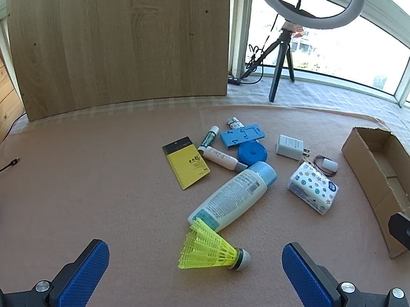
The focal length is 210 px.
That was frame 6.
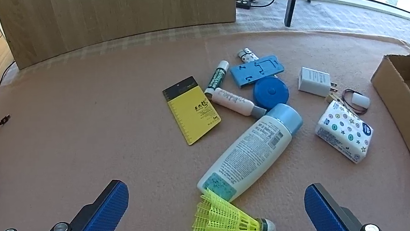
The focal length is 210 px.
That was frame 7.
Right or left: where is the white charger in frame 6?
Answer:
Right
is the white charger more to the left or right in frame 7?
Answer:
Right
